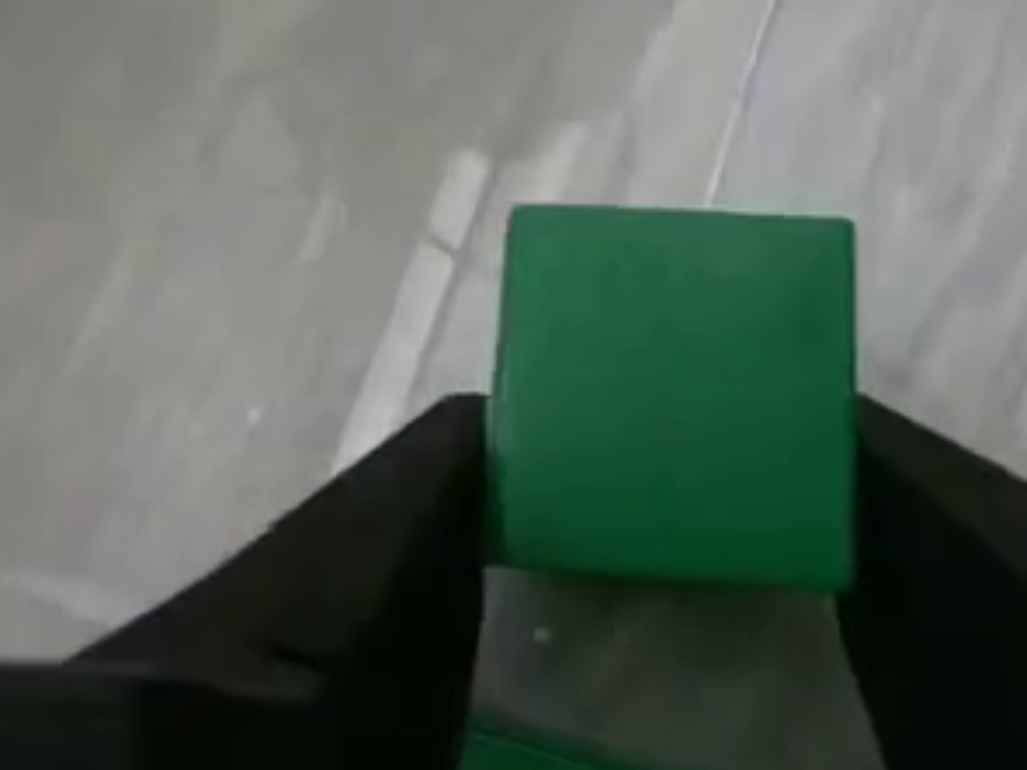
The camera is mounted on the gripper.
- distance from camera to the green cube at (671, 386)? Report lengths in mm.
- I'd say 90 millimetres.
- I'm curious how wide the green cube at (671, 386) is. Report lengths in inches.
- About 1.1 inches across.
